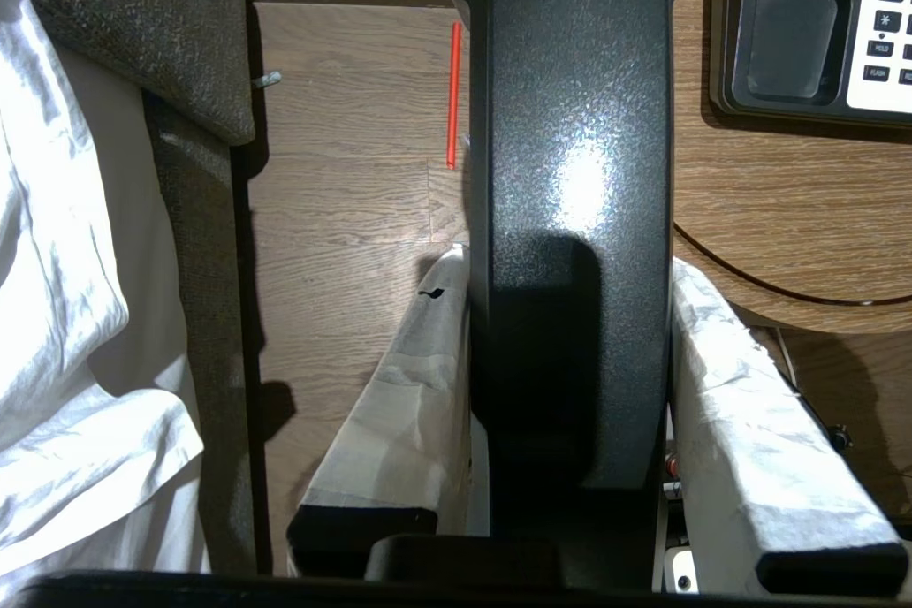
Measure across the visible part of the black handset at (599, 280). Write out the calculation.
Physical size: about 3.1 cm
Edges: (470, 280), (669, 280)
Size in pixels = 669 - 470 = 199 px
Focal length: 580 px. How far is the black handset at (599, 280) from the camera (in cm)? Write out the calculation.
Depth = focal length * physical size / size in pixels = 580 * 3.1 / 199 = 9.0 cm
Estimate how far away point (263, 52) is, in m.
0.871
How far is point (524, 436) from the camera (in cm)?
9.0
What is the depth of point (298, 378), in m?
0.865
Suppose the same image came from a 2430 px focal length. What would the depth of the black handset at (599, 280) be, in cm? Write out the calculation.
Depth = focal length * physical size / size in pixels = 2430 * 3.1 / 199 = 37.9 cm
